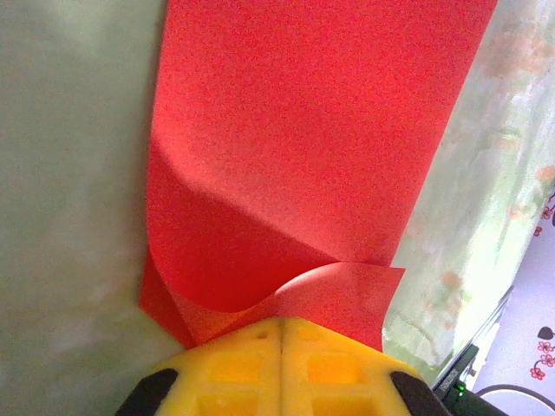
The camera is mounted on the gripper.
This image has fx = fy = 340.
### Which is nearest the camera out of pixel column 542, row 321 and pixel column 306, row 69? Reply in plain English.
Between pixel column 542, row 321 and pixel column 306, row 69, the one closer to the camera is pixel column 306, row 69.

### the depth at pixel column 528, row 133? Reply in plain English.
From where the picture was taken, pixel column 528, row 133 is about 24.0 cm away.

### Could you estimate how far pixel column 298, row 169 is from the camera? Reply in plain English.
Measured from the camera, pixel column 298, row 169 is 7.8 cm away.

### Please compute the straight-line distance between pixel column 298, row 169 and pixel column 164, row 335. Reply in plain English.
distance from pixel column 298, row 169 to pixel column 164, row 335 is roughly 4.5 cm

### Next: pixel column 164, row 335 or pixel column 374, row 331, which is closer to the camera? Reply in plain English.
In the depth comparison of pixel column 164, row 335 and pixel column 374, row 331, the closer one is pixel column 164, row 335.

